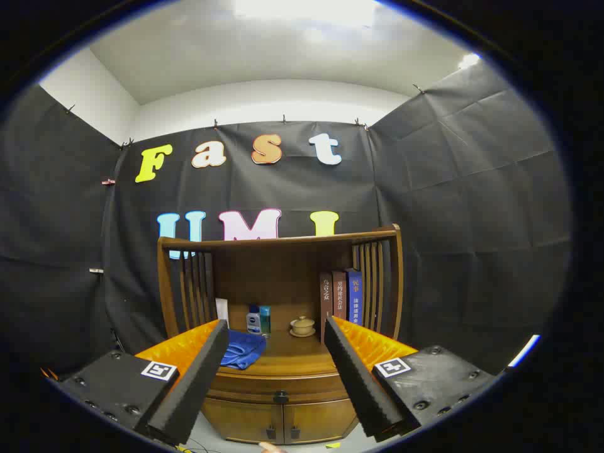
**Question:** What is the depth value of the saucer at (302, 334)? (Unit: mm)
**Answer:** About 598 mm.

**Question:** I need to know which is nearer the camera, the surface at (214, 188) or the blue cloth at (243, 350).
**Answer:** The blue cloth at (243, 350).

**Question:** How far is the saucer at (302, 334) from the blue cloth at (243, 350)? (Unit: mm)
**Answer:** About 241 mm.

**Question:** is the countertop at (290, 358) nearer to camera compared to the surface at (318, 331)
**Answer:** Yes.

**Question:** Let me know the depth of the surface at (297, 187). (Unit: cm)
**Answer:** About 117.0 cm.

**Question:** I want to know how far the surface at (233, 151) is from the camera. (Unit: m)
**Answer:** About 1.186 m.

